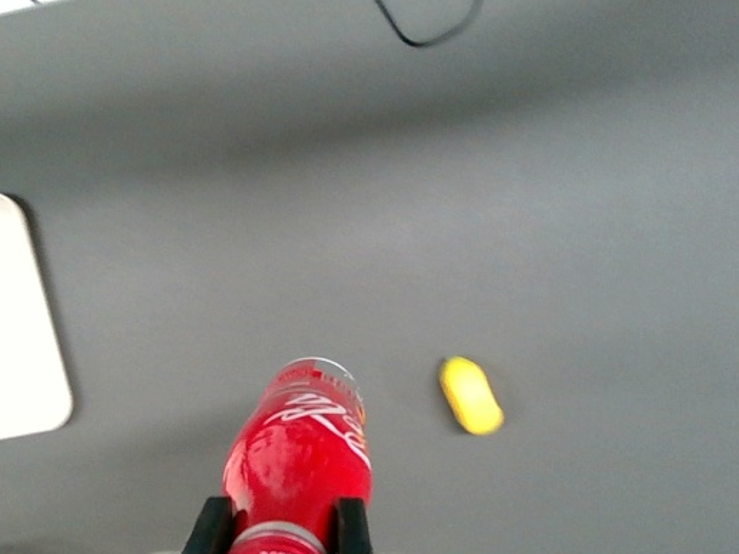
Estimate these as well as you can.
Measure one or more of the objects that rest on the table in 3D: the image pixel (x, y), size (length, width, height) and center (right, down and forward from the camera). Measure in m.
- yellow foam earplug: [466, 388], [0.080, 0.045, 0.055], [0.103, 0.124, 0.584] m

